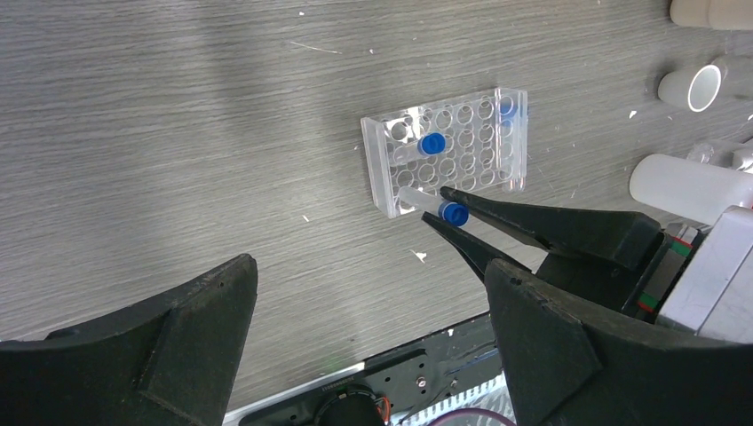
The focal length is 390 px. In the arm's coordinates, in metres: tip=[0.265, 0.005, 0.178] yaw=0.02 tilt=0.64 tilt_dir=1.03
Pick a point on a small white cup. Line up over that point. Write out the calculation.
Small white cup: at (688, 86)
Spot straight below the gripper: (294, 171)
Error right in the image ≈ 0.388 m
Error up in the image ≈ 0.060 m
Image right, in the arm's axes = (cos(yaw), sin(yaw)) = (cos(0.02), sin(0.02)) = (1.000, 0.020)
Image up, in the arm's axes = (-sin(yaw), cos(yaw)) = (-0.020, 1.000)
Move = error right · image right + error up · image up = 0.388 · (1.000, 0.020) + 0.060 · (-0.020, 1.000) = (0.387, 0.068) m
New position = tip + move = (0.265, 0.005) + (0.387, 0.068) = (0.652, 0.073) m
Length of the move = √(0.387² + 0.068²) = 0.393 m
Lined up before the move (within 0.02 m)? 0.393 ≥ 0.02, so no
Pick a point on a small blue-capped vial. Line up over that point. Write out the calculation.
Small blue-capped vial: at (403, 155)
Spot straight below the gripper: (294, 171)
Error right in the image ≈ 0.087 m
Error up in the image ≈ 0.007 m
Image right, in the arm's axes = (cos(yaw), sin(yaw)) = (cos(0.02), sin(0.02)) = (1.000, 0.020)
Image up, in the arm's axes = (-sin(yaw), cos(yaw)) = (-0.020, 1.000)
Move = error right · image right + error up · image up = 0.087 · (1.000, 0.020) + 0.007 · (-0.020, 1.000) = (0.087, 0.009) m
New position = tip + move = (0.265, 0.005) + (0.087, 0.009) = (0.352, 0.014) m
Length of the move = √(0.087² + 0.009²) = 0.087 m
Lined up before the move (within 0.02 m)? 0.087 ≥ 0.02, so no
